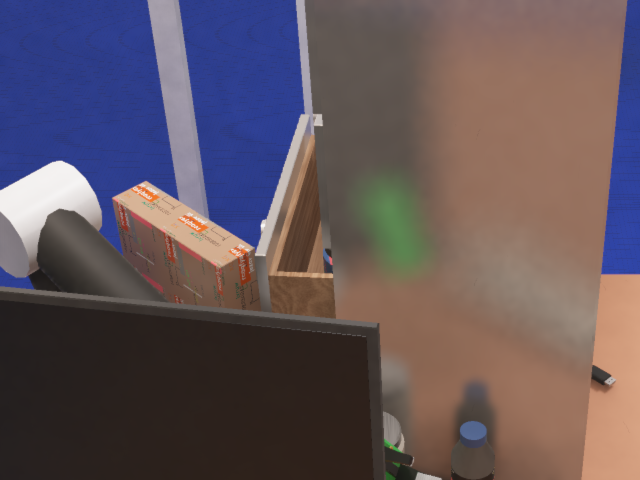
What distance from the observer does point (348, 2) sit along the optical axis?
1.09 metres

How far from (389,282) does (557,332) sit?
0.625ft

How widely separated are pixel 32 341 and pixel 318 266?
0.57 meters

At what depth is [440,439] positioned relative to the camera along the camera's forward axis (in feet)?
4.60

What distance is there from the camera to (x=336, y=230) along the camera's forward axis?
1.25m

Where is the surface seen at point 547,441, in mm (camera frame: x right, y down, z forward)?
(265, 235, 1378)

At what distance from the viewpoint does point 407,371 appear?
1347mm

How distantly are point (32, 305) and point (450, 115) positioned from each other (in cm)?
43.5

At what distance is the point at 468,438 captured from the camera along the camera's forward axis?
132.8cm

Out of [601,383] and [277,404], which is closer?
[277,404]

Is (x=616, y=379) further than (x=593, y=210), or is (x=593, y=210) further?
(x=616, y=379)

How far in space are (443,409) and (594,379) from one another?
30.3cm

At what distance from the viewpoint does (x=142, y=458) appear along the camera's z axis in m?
1.08

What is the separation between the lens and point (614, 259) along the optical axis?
10.720 ft

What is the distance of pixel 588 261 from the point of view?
122.1 centimetres

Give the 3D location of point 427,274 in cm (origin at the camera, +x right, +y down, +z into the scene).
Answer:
(11.5, 3.7, 126.2)

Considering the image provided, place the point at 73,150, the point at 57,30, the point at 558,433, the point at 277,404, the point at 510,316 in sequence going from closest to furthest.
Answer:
the point at 277,404 < the point at 510,316 < the point at 558,433 < the point at 73,150 < the point at 57,30
